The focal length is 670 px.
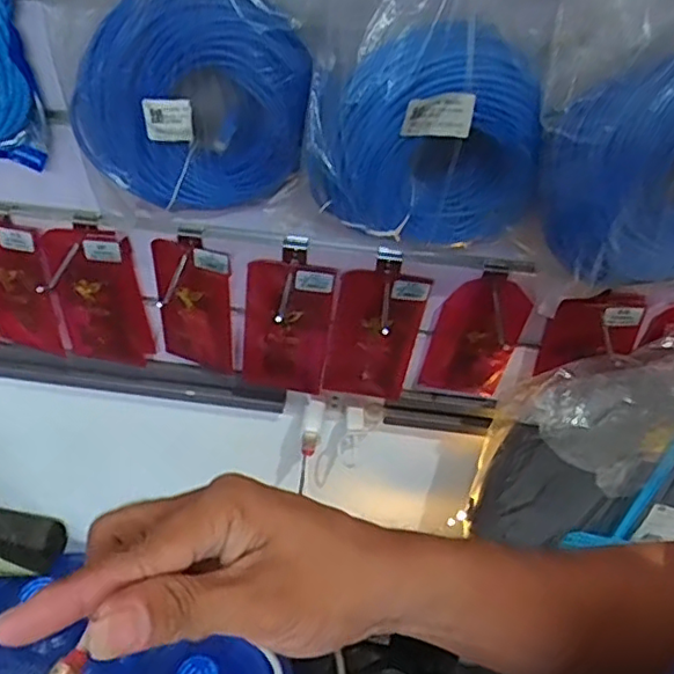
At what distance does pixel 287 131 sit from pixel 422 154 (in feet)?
0.32

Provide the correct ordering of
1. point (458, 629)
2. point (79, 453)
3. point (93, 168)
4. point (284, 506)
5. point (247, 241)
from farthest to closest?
point (79, 453) > point (247, 241) > point (93, 168) > point (458, 629) > point (284, 506)

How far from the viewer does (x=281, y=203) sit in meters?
0.53

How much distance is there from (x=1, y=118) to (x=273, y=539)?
0.47 meters

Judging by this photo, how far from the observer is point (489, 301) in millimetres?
631

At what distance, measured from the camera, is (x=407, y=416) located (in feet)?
2.62

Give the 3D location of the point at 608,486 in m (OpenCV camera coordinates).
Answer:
(0.257, 0.142, 0.631)

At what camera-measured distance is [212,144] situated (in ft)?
1.67

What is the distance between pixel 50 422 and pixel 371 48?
2.643ft

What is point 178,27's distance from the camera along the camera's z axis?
1.490ft

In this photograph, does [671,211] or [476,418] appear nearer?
[671,211]

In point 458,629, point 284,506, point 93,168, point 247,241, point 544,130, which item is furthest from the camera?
point 247,241

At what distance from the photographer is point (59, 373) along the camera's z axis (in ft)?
2.63

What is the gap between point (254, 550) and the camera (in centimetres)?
26.1

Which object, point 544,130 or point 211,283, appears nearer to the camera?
point 544,130

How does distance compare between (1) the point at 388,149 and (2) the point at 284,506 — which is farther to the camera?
(1) the point at 388,149

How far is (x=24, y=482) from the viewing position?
1084mm

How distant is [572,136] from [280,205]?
22.0 cm

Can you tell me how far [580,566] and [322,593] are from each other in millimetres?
155

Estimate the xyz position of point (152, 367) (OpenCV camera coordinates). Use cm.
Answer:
(-21.2, 3.5, 76.6)

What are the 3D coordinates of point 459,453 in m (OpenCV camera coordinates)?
(0.159, 0.152, 0.869)

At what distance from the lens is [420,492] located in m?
0.94

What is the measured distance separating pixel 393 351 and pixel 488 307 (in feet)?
0.37
